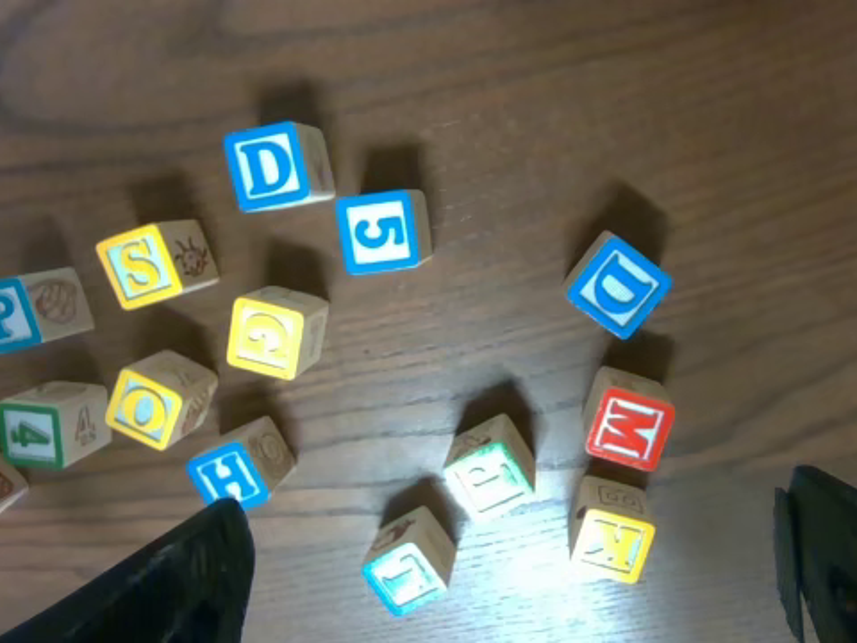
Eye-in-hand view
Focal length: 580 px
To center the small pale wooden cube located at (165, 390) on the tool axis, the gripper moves 14.5 centimetres to the left and 6.0 centimetres down.
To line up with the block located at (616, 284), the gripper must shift right.
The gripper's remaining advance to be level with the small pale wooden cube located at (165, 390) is 14.1 centimetres.
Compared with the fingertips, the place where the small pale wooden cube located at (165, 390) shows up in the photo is higher.
